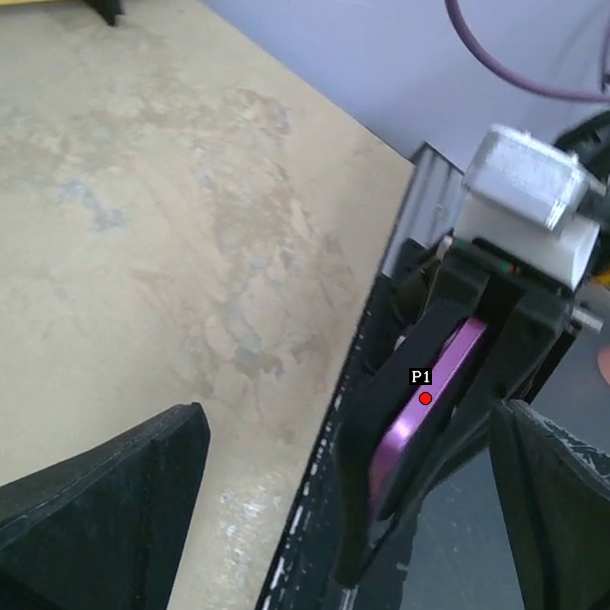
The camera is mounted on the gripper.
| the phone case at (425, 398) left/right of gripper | right |
